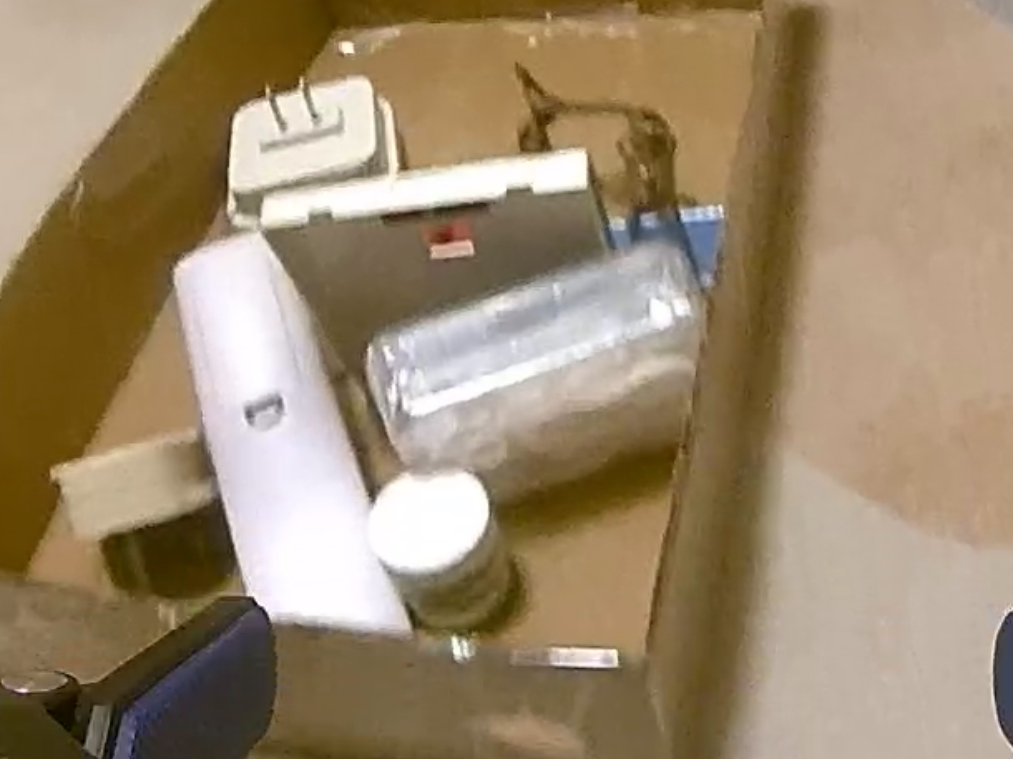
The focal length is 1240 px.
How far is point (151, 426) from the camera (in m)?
0.38
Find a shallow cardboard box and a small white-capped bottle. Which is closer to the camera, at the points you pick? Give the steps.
Shallow cardboard box: at (738, 200), depth: about 33.1 cm
Small white-capped bottle: at (440, 537), depth: about 29.3 cm
Depths: 29.3 < 33.1
Closer to the camera: small white-capped bottle
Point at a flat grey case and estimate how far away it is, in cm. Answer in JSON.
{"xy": [459, 249], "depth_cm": 32.1}
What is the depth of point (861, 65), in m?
0.47
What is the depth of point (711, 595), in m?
0.30
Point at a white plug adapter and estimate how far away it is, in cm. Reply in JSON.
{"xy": [306, 150], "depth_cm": 42.5}
